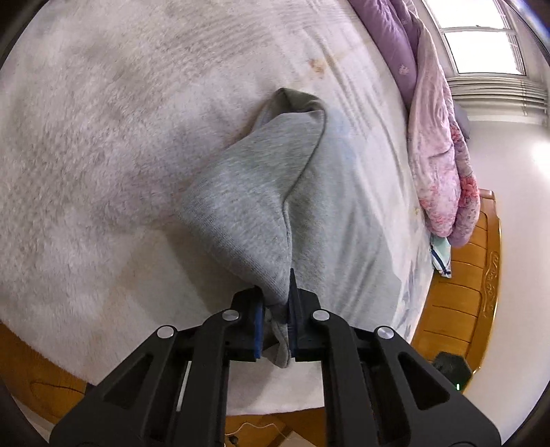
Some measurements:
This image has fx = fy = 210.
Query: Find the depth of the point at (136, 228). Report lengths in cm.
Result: It's 12.9 cm away.
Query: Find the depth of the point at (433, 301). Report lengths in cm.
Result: It's 103.9 cm away.
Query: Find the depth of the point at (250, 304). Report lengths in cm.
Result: It's 8.5 cm away.
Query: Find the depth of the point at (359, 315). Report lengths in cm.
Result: It's 27.9 cm away.
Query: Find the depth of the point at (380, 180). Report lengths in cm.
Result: It's 39.6 cm away.
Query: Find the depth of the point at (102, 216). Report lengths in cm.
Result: It's 11.0 cm away.
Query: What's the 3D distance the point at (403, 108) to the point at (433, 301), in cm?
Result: Around 121.6 cm.
